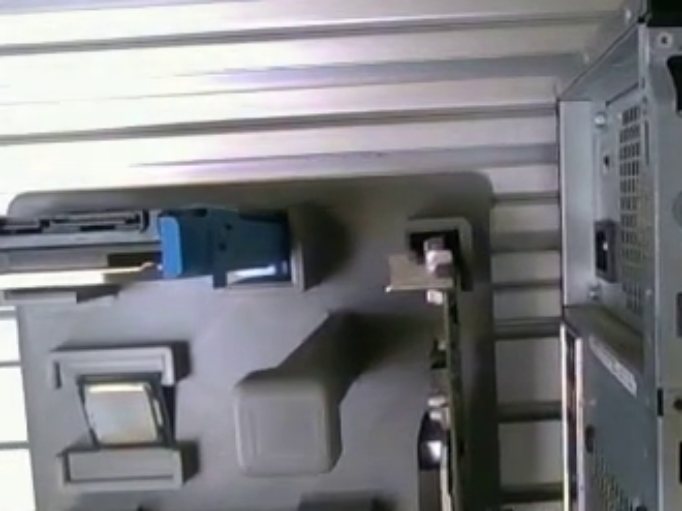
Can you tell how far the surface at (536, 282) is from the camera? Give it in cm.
The depth is 36.5 centimeters.

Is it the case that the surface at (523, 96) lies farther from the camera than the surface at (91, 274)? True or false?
true

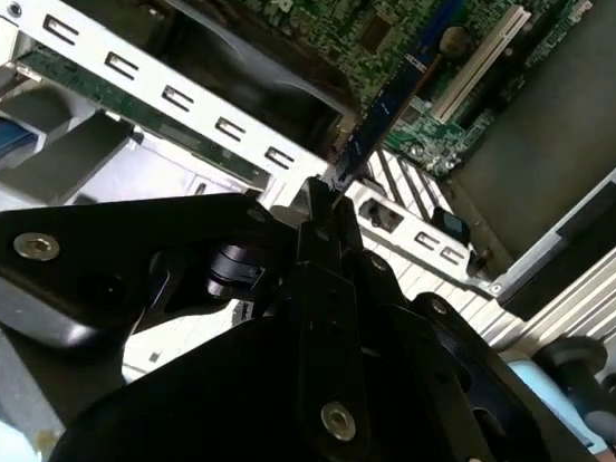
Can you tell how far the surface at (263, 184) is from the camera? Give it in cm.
The depth is 29.6 centimeters.

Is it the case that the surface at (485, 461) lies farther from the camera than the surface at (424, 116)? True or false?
false

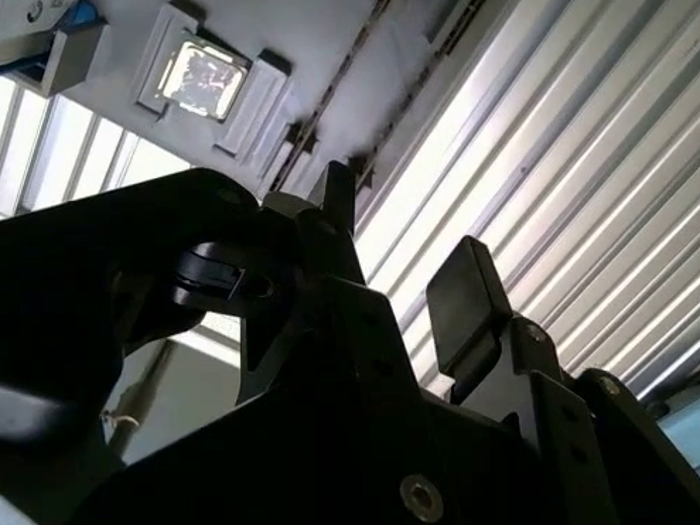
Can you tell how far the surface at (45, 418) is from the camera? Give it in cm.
The depth is 6.5 centimeters.

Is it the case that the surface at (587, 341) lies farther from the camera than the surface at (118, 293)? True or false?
true

